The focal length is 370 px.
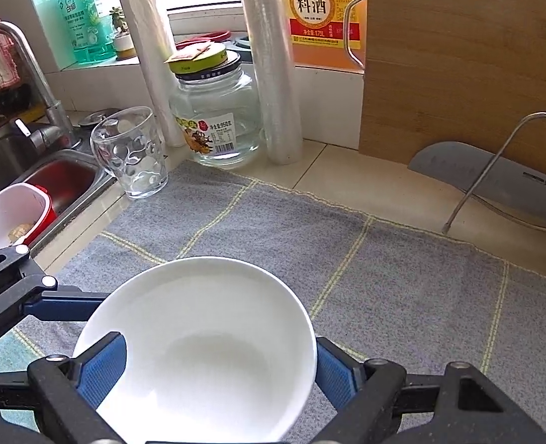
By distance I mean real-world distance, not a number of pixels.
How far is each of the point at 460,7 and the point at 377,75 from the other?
0.115 metres

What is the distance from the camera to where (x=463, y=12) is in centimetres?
27.6

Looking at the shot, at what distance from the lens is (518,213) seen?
0.371m

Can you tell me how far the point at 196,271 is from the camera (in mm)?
162

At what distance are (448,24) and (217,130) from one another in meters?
0.289

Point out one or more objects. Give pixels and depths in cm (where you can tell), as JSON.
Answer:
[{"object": "glass jar", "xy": [215, 110]}, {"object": "tumbler", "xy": [129, 150], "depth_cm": 41.0}]

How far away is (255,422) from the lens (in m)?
0.133

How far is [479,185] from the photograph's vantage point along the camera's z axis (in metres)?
0.331

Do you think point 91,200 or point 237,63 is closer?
point 237,63

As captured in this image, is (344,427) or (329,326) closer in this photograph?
(344,427)

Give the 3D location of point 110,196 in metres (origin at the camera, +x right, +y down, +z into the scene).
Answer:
(-0.219, -0.037, 0.475)

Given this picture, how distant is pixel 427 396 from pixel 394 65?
0.323 meters

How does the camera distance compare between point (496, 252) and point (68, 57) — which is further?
point (68, 57)

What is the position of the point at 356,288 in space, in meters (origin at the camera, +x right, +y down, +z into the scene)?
(0.075, 0.058, 0.327)

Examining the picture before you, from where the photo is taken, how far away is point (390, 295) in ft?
1.040

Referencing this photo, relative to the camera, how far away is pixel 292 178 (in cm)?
45.7

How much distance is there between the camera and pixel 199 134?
1.475 ft

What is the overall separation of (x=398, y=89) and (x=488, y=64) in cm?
9.7
